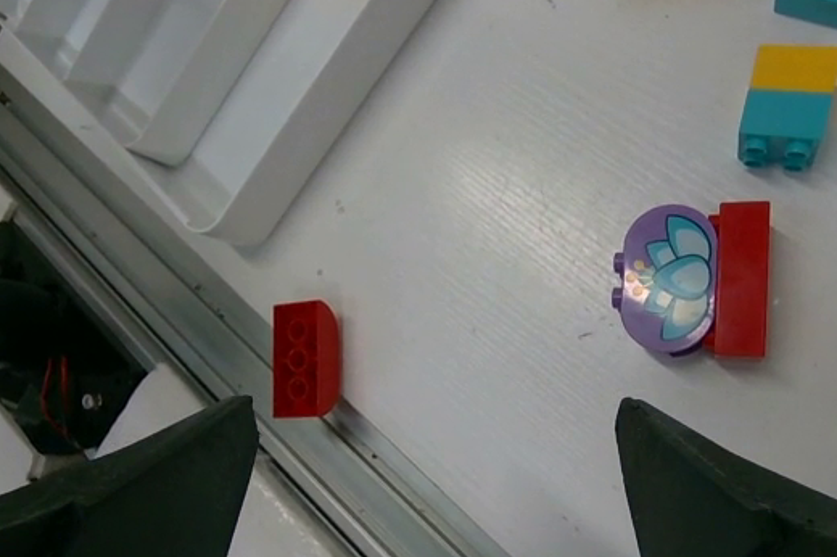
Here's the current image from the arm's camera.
Looking from the camera, on which side of the red lego @ (308, 359) would you find the red brick @ (739, 277), left or right?
=> right
Tallying items from right to left across the image, does the red lego @ (308, 359) get tallied before the purple rounded lego @ (665, 277)?
=> no
